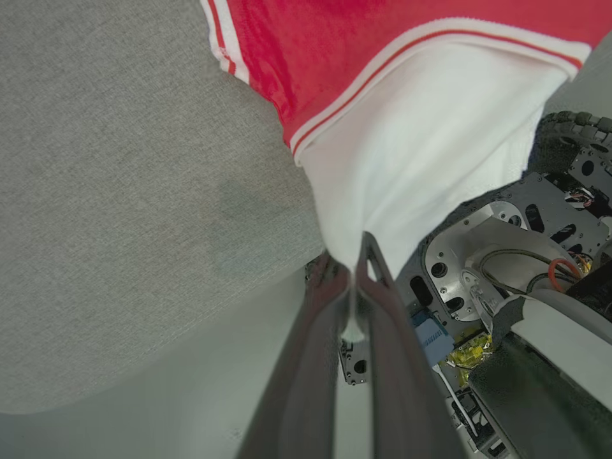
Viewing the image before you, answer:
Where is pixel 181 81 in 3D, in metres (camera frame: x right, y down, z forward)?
(-0.075, -0.090, 0.194)

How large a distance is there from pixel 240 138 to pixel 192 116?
31 millimetres

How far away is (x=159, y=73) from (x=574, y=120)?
0.603 meters

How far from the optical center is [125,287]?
0.243 metres

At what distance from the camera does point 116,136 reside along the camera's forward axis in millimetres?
202

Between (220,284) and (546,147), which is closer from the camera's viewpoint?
(220,284)

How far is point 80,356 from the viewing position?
0.859ft

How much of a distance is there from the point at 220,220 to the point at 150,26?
0.124m

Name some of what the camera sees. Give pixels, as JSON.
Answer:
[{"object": "sleeve", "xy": [420, 146]}]

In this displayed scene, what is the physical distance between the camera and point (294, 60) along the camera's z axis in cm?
18.6

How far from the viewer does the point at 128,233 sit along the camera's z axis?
22.7 centimetres

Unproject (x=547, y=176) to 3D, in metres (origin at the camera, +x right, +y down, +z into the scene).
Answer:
(0.412, -0.090, 0.480)

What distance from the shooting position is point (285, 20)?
18.1cm

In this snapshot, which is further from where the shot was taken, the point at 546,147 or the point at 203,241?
the point at 546,147

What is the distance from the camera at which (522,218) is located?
1.609 ft

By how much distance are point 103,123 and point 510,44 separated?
0.225m

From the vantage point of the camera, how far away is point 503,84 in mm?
121

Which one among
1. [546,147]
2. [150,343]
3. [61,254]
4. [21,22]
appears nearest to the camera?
[21,22]
